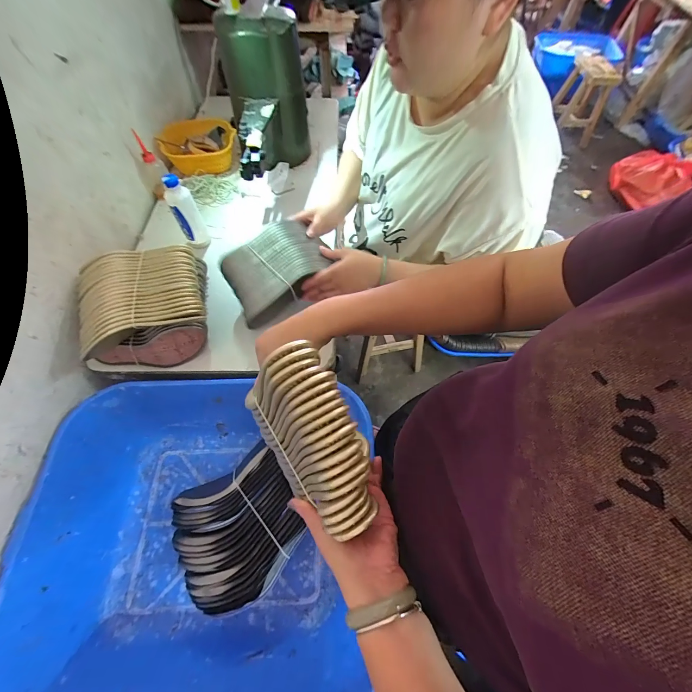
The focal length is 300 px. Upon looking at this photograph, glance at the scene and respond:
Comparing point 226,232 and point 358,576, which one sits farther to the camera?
point 226,232

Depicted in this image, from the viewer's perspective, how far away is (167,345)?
23.58 inches

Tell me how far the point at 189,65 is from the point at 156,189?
69.6 centimetres

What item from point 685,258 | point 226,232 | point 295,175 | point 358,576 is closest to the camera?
point 685,258

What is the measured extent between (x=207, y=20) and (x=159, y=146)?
44.9cm

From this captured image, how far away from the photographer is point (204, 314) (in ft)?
1.88

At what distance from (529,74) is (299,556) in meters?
0.91

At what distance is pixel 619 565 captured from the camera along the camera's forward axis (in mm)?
128

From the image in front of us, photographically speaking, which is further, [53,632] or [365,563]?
[53,632]

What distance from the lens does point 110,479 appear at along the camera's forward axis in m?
0.63

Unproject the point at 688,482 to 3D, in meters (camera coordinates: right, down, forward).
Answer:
(0.145, 0.057, 0.128)

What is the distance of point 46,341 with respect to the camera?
559mm

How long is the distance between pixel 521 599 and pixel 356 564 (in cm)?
18.7

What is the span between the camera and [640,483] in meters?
0.14

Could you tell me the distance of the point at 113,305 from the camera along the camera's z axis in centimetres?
55.4

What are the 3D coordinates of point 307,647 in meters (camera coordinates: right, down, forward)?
(-0.066, 0.520, 0.522)

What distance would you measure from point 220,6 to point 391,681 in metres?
1.22

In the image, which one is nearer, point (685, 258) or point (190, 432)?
point (685, 258)

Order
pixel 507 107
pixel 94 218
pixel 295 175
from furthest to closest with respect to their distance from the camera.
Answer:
pixel 295 175 > pixel 94 218 > pixel 507 107

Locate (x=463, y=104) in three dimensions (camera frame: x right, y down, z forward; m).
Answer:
(0.177, -0.364, 0.456)

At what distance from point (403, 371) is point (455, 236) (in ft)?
3.25

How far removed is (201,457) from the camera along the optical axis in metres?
0.71

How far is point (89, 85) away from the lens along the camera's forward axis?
0.68 m
